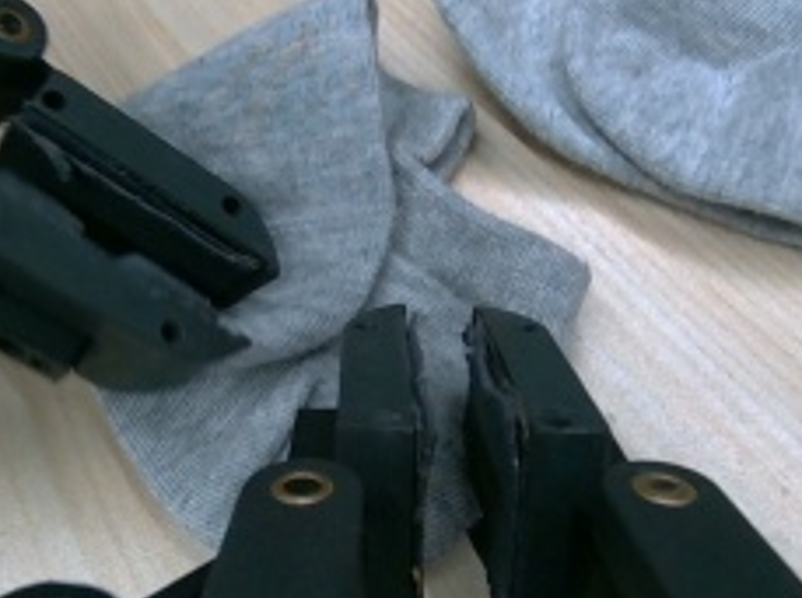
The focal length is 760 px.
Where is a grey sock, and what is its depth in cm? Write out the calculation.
Position in the image: (334, 141)
Edge pixels: (122, 441), (463, 202)
Apparent size = √((463 - 122)² + (441 - 202)²) = 416 px
Real size ≈ 5.7 cm
Distance from the camera = focal length · real size / apparent size = 760 · 5.7 / 416 = 10.4 cm
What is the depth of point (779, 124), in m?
0.122
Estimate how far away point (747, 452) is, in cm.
11.2
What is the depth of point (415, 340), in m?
0.098
